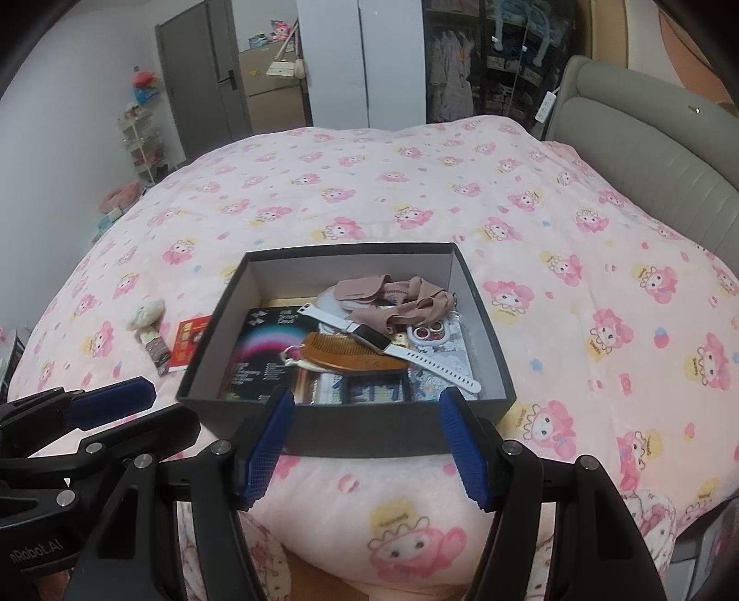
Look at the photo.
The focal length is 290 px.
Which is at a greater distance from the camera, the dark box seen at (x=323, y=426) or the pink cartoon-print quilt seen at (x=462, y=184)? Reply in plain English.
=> Looks like the pink cartoon-print quilt.
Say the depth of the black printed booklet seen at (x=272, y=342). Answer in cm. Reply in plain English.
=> Its depth is about 32.9 centimetres.
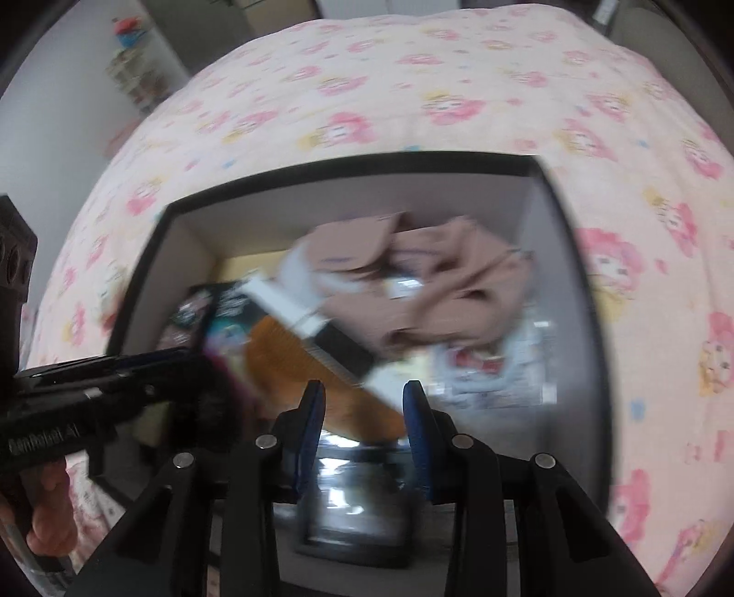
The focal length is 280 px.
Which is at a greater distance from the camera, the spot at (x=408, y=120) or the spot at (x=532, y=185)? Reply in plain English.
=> Looks like the spot at (x=408, y=120).
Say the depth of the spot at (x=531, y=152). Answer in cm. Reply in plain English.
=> Its depth is about 23.2 centimetres.
